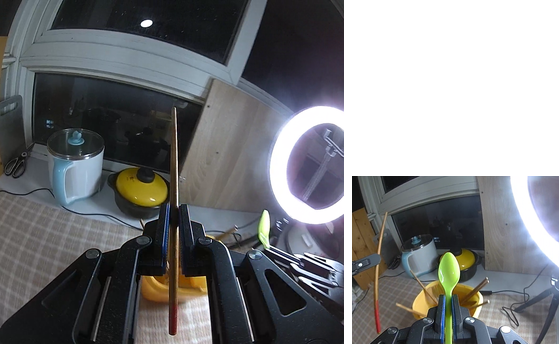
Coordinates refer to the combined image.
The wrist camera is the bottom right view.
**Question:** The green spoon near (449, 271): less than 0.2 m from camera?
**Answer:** Yep

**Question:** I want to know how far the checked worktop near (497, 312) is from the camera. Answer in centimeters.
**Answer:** 31.9

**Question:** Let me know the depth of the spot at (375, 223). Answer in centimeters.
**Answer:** 60.8

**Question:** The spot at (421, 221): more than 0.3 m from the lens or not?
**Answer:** Yep

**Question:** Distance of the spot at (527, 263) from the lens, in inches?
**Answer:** 16.1

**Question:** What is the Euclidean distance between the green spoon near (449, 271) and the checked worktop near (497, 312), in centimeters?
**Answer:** 28.3

